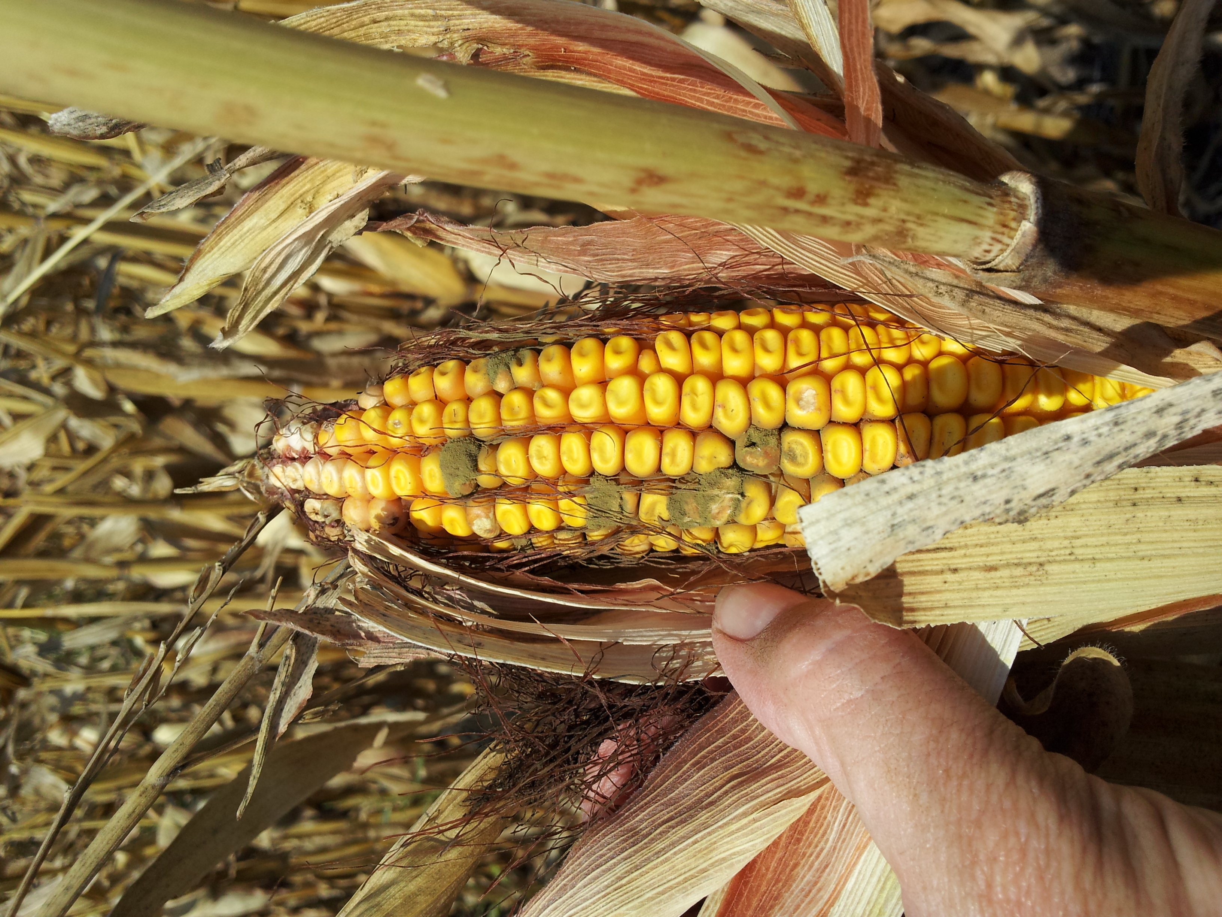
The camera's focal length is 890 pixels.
> What depth would a depth sensor at the camera report for the dried corn husk leaf located at (x=627, y=251) in inches?
Around 7.6 inches
> Give me the depth of the dried corn leaf located at (x=260, y=225). (in inches)
Around 7.5 inches
> What is the distance between the camera and pixel (x=115, y=195) in inches?
Around 10.5 inches
